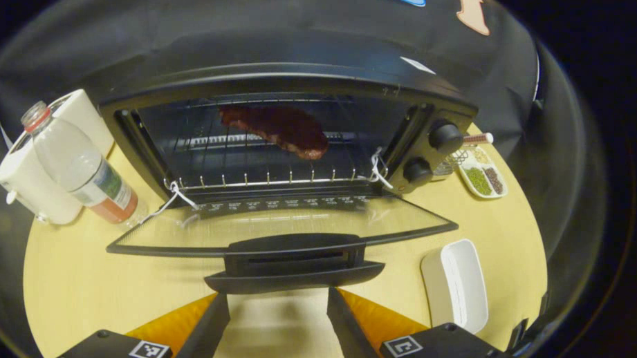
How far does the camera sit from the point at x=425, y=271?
0.234 metres
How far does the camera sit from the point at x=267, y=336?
0.164 metres
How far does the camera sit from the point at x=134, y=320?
0.131 metres
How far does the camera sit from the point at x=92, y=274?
0.146 metres
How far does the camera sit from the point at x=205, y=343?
0.072 metres
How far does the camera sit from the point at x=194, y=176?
0.227 metres
